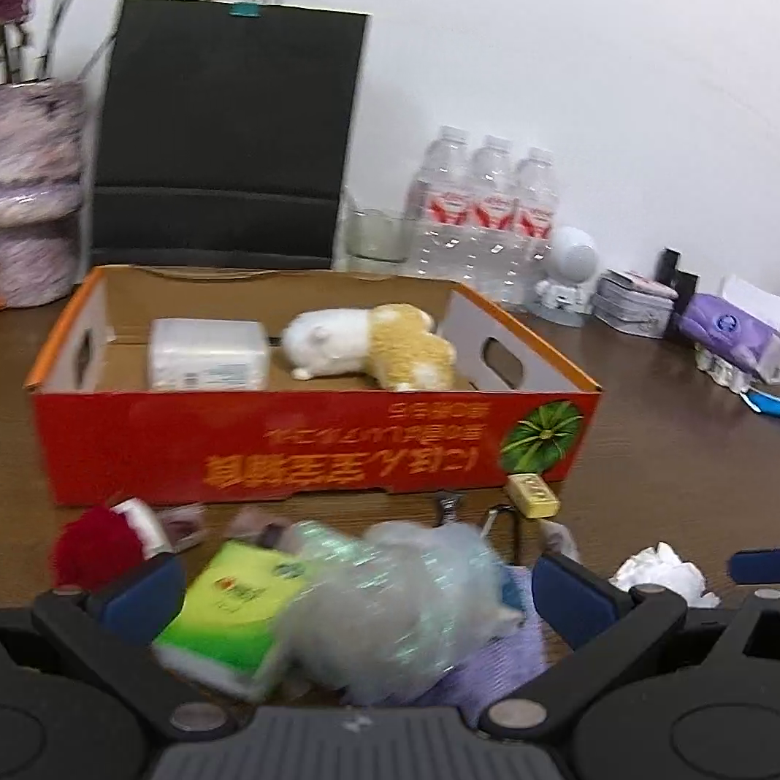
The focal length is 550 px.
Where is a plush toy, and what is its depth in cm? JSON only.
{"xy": [370, 347], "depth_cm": 42.6}
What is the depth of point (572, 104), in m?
0.629
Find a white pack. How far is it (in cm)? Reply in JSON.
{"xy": [207, 363], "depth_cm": 36.7}
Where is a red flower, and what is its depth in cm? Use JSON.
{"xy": [96, 555], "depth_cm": 20.1}
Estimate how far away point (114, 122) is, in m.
0.429
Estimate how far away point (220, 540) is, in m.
0.267
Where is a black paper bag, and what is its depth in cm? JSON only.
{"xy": [224, 139], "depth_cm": 46.9}
